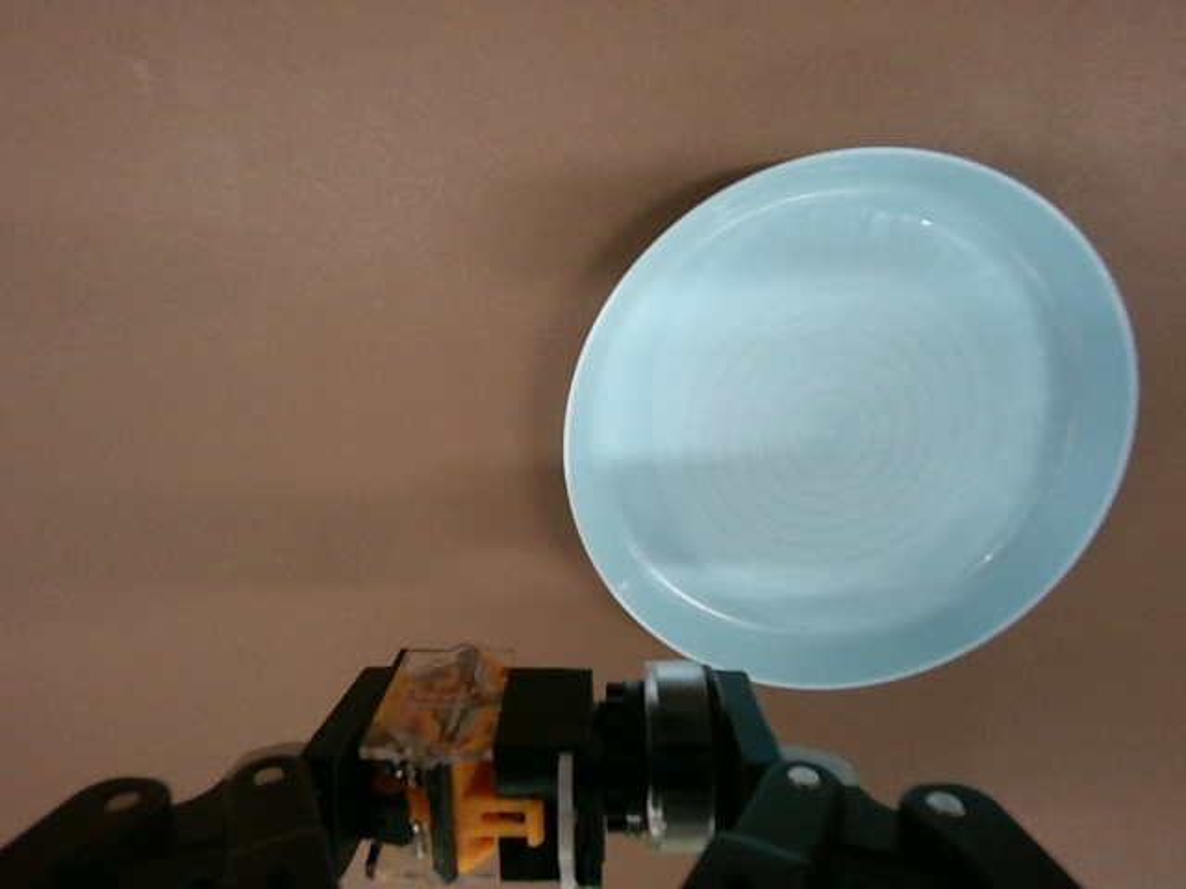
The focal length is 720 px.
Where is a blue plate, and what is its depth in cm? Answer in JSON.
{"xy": [849, 425], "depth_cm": 24.5}
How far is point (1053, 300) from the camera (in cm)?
22.7
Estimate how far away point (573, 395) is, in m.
0.23
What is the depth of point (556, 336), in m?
0.24
